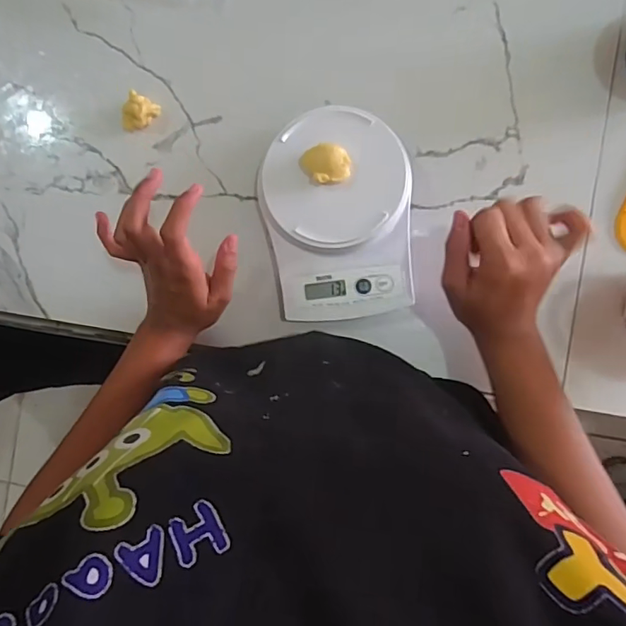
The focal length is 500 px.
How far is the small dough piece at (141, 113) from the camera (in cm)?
50.0
